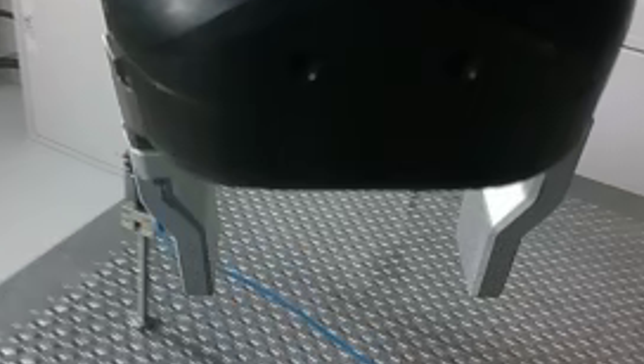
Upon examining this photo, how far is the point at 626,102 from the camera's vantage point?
1.323 metres

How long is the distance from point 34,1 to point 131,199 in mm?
1522

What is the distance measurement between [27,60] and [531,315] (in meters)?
1.684

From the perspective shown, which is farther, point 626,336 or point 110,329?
point 626,336

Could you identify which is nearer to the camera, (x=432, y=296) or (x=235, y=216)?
(x=432, y=296)

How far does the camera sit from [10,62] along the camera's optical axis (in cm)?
229.3

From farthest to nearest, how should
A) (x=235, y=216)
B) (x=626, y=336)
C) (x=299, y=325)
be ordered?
(x=235, y=216)
(x=626, y=336)
(x=299, y=325)

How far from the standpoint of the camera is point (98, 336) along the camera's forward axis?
0.583 metres

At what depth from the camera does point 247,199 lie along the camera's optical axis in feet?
2.570

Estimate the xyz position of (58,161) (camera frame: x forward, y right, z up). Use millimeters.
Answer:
(2043, -757, 58)

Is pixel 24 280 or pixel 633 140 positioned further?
pixel 633 140

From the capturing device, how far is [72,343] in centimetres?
57.3

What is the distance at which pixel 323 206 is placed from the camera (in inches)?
31.21

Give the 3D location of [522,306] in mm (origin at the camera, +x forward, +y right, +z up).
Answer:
(699, 193, -120)

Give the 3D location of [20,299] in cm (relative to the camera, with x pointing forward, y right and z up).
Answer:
(60.6, -26.1, -10.1)

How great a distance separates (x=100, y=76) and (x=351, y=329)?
1.440 m

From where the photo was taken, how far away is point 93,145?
6.606 ft

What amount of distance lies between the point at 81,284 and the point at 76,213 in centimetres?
129.6

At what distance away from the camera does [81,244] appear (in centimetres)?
67.9

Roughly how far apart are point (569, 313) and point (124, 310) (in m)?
0.419

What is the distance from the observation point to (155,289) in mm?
642

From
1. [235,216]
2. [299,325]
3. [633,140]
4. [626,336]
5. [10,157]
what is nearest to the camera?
[299,325]

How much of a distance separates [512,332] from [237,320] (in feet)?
0.832
